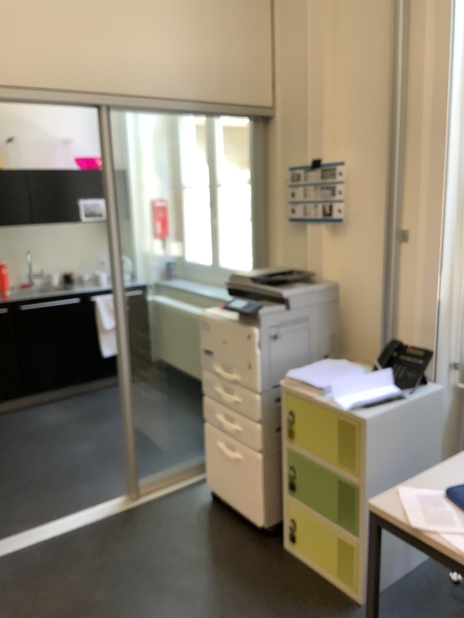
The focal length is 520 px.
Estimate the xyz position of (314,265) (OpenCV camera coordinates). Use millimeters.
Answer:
(450, -199, 2838)

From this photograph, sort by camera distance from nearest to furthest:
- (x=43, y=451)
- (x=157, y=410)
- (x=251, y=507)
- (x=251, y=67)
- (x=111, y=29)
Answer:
(x=111, y=29), (x=251, y=507), (x=251, y=67), (x=43, y=451), (x=157, y=410)

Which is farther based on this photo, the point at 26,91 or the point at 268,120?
the point at 268,120

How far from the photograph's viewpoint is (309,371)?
234 centimetres

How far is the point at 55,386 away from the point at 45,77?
2743 mm

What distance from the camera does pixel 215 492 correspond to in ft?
9.14

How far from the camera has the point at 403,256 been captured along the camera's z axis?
7.71 feet

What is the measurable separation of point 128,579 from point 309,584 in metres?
0.78

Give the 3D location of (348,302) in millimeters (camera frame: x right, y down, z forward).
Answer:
(613, -2, 2744)

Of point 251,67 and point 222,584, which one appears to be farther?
point 251,67

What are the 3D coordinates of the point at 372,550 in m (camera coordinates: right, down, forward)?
(0.45, 0.79, 1.66)

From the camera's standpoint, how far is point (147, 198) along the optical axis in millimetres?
4922

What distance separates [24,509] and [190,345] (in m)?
2.12

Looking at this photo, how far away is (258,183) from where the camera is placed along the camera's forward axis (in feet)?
10.3

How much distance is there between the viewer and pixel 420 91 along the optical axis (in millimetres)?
2201

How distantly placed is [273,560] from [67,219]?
124 inches

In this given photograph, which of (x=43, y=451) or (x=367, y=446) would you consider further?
(x=43, y=451)

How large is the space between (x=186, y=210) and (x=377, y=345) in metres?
2.79

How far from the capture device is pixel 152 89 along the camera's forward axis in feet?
8.34

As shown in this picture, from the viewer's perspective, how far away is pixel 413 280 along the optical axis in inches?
92.5

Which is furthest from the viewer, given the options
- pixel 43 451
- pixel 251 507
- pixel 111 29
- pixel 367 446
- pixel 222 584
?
pixel 43 451

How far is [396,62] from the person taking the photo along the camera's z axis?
223 centimetres

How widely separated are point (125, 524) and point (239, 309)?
125 cm
